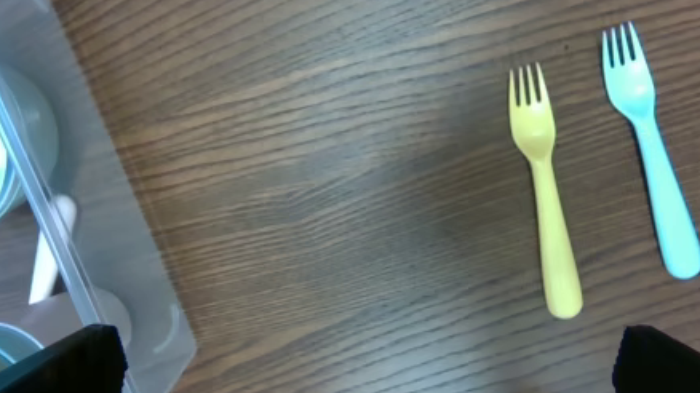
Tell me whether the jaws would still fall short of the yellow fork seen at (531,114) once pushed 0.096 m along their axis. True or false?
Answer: True.
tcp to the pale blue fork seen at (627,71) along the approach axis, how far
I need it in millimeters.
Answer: 223 mm ahead.
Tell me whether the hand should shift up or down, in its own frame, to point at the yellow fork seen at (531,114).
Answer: Move the gripper down.
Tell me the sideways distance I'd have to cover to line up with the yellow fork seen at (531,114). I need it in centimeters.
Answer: 10 cm to the right, roughly.
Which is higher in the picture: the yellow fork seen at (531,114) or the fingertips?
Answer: In the picture, the yellow fork seen at (531,114) appears higher than the fingertips.
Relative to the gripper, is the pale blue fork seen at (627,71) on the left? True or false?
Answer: False.
